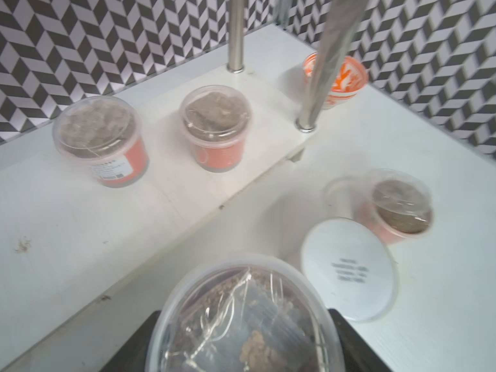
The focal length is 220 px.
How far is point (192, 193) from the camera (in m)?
0.25
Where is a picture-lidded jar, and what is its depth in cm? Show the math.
Location: (96, 130)
Opposite edges: (86, 165), (130, 105)
Apparent span = √((130 − 86)² + (165 − 105)²) = 74 px
Actual span ≈ 7.3 cm
Depth = focal length × actual span / apparent span = 220 × 7.3 / 74 = 21.7 cm
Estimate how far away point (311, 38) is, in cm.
57.5
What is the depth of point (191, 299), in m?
0.09
